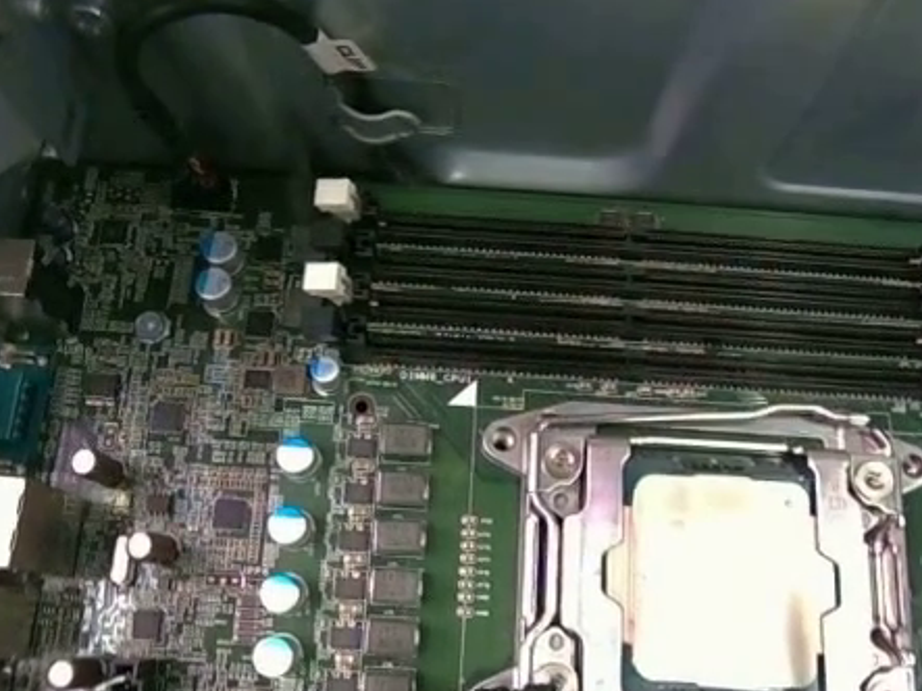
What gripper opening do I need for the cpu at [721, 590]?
5.0 cm

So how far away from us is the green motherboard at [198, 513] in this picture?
18.1 cm

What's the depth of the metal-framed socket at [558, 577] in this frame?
17.5 cm

